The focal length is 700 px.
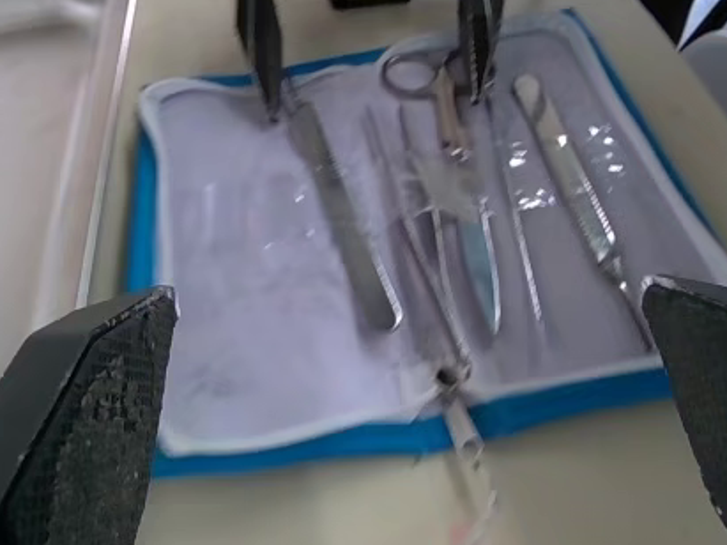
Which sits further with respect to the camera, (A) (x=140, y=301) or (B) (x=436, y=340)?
(B) (x=436, y=340)

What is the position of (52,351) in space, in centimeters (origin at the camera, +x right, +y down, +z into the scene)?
(-3.2, 0.8, 7.2)

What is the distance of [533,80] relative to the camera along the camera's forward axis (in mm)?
265

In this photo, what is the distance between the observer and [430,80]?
0.898ft

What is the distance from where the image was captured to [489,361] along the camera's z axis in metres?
0.197

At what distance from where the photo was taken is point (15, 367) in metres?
0.070

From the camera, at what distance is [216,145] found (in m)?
0.262

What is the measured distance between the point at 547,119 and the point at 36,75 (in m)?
0.232

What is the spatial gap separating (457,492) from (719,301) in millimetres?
113

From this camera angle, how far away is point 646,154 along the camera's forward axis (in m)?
0.232

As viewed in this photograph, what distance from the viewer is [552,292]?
208 millimetres

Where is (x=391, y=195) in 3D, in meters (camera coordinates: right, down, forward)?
(0.009, -0.026, 0.240)

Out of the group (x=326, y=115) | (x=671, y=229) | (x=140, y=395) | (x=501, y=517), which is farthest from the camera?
(x=326, y=115)

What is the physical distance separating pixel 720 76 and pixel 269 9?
0.285 metres

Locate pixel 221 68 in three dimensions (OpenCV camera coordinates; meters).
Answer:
(-0.063, -0.091, 0.306)

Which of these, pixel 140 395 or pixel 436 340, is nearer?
pixel 140 395

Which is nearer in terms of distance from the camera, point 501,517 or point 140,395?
point 140,395

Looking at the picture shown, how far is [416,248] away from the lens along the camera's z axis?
22.4 centimetres

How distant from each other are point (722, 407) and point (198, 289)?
0.540 ft

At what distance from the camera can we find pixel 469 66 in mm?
258

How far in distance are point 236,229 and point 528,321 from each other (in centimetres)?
10.0

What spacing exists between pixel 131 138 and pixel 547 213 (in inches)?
6.37

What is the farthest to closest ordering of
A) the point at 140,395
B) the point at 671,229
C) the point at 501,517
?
1. the point at 671,229
2. the point at 501,517
3. the point at 140,395
